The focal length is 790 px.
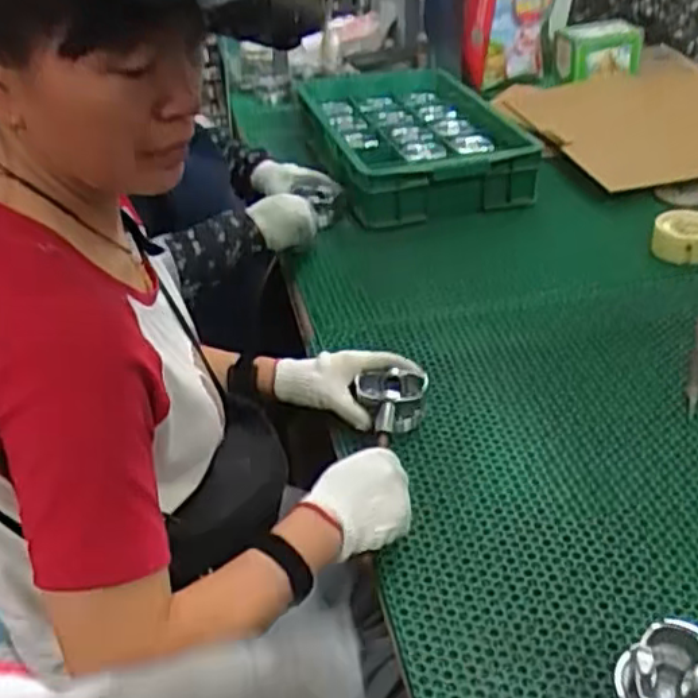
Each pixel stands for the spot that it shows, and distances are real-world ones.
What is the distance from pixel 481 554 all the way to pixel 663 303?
0.522m

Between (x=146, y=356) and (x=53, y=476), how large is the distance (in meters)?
0.109

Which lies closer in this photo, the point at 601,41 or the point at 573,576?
the point at 573,576

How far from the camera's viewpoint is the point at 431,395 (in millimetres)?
927

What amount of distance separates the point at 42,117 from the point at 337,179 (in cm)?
78.1

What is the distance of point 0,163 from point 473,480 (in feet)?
1.717

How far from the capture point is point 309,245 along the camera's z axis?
116.0cm

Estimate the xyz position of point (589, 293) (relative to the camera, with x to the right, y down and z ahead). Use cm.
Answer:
(34.2, -7.9, 111.5)

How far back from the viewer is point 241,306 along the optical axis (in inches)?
43.19

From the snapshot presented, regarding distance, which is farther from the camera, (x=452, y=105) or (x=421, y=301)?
(x=452, y=105)

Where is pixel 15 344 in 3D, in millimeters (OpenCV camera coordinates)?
(-219, -2, 540)

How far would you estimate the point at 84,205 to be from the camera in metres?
0.624

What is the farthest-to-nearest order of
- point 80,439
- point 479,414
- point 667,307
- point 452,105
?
point 452,105 > point 667,307 > point 479,414 > point 80,439

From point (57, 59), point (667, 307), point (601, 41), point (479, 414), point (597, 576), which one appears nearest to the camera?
point (57, 59)

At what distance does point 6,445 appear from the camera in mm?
574

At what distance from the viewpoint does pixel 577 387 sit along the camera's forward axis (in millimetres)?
925

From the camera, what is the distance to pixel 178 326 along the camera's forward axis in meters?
0.788

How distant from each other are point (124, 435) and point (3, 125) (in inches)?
8.89

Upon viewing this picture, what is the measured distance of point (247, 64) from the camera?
1.768 m

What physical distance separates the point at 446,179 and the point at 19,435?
0.859m

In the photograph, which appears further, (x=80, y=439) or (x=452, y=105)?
(x=452, y=105)

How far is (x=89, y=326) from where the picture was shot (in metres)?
0.543

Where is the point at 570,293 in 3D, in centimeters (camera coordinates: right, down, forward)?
(31.5, -7.9, 111.8)
